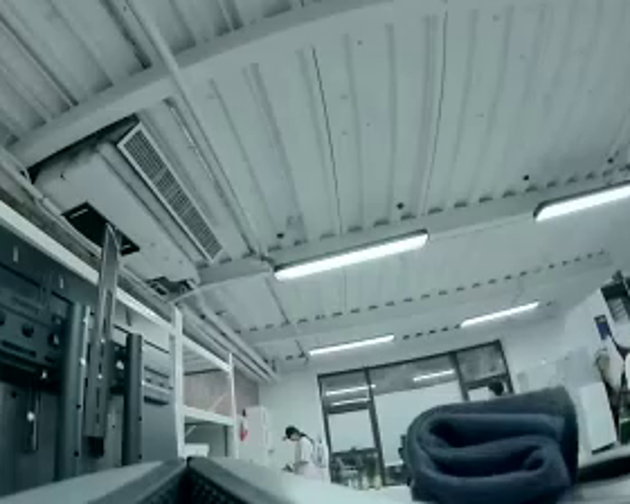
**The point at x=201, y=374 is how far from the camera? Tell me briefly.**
Roughly 2.46 m.

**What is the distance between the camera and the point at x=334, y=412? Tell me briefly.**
Somewhere near 4.99 m.

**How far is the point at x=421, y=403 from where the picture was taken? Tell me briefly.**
Roughly 4.98 m from the viewpoint.

